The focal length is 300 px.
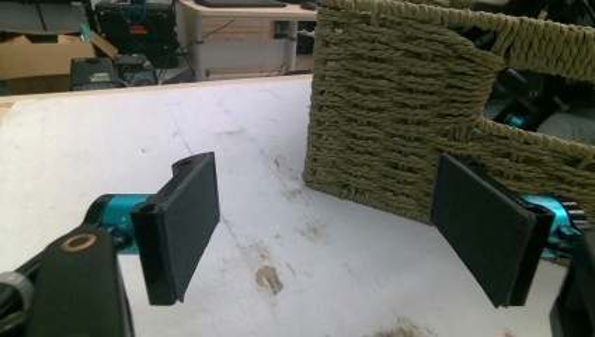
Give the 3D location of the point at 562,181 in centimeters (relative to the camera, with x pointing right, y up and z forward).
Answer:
(14.3, -0.8, 16.2)

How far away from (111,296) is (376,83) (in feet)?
0.54

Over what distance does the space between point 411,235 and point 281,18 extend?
1.33 m

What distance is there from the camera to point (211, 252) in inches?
6.50

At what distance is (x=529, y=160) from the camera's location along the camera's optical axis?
0.537ft

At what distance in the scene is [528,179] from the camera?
0.17 m

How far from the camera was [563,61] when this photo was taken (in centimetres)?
14.1

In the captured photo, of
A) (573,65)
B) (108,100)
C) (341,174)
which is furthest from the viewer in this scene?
(108,100)

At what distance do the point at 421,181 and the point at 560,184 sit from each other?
7.0cm

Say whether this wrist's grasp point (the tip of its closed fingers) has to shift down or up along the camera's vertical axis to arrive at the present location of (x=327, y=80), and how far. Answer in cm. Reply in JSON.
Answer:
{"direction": "up", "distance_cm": 6.0}

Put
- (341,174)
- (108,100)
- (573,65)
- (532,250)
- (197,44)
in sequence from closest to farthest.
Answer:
(532,250) → (573,65) → (341,174) → (108,100) → (197,44)

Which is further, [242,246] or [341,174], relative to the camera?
[341,174]

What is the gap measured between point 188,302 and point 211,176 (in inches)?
3.03

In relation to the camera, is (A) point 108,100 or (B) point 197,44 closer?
(A) point 108,100

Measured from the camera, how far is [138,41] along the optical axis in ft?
7.36

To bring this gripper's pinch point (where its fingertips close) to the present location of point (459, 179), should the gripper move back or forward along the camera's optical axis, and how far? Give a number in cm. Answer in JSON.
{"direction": "back", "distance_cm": 2.0}

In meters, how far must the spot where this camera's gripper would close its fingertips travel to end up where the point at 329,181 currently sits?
0.10

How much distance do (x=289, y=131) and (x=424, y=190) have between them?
0.477 feet

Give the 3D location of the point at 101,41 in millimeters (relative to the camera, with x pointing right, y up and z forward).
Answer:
(-1296, 837, 2007)

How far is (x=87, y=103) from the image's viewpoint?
31.2 cm

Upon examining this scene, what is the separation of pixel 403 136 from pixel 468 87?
4.2cm

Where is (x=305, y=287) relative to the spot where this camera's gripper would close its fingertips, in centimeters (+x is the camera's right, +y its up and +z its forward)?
(-0.6, -5.3, 4.0)

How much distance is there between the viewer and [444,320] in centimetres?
14.3

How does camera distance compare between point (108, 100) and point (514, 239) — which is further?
point (108, 100)

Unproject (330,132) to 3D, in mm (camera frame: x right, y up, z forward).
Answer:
(22, 23, 200)

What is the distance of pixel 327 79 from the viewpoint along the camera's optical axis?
189 mm

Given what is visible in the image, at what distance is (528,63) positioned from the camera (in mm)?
146
